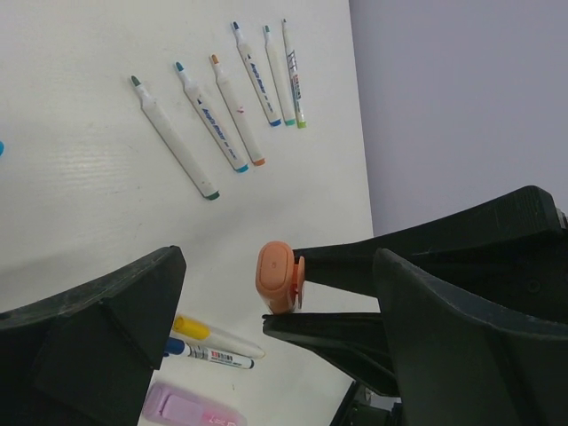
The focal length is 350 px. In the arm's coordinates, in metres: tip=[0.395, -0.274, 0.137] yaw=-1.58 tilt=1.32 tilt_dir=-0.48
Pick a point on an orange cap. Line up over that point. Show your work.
Orange cap: at (279, 275)
Going straight down, the gripper lands at: (100, 256)
Error right in the picture: about -0.011 m (measured in the arm's xy plane; from this camera angle, the point appears right of the landing spot)
Error up in the picture: about -0.009 m
Picture right, in the arm's axes = (cos(yaw), sin(yaw)) = (cos(-1.58), sin(-1.58)) = (-0.009, -1.000)
Picture up, in the arm's axes = (-sin(yaw), cos(yaw)) = (1.000, -0.009)
Move = error right * picture right + error up * picture up = -0.011 * (-0.009, -1.000) + (-0.009) * (1.000, -0.009) = (-0.009, 0.011) m
Goal = tip + move = (0.395, -0.274) + (-0.009, 0.011) = (0.386, -0.263) m
Distance to move = sqrt((-0.009)^2 + 0.011^2) = 0.014 m
Already lined up (within 0.02 m)? 0.014 < 0.02, so yes
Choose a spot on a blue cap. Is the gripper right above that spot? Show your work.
Blue cap: at (174, 346)
Going straight down, the gripper lands at: (100, 256)
Error right in the picture: about 0.057 m
Error up in the picture: about -0.062 m
Picture right, in the arm's axes = (cos(yaw), sin(yaw)) = (cos(-1.58), sin(-1.58)) = (-0.009, -1.000)
Picture up, in the arm's axes = (-sin(yaw), cos(yaw)) = (1.000, -0.009)
Move = error right * picture right + error up * picture up = 0.057 * (-0.009, -1.000) + (-0.062) * (1.000, -0.009) = (-0.063, -0.056) m
Goal = tip + move = (0.395, -0.274) + (-0.063, -0.056) = (0.332, -0.330) m
Distance to move = sqrt((-0.063)^2 + (-0.056)^2) = 0.084 m
Lined up (within 0.02 m)? 0.084 >= 0.02, so no
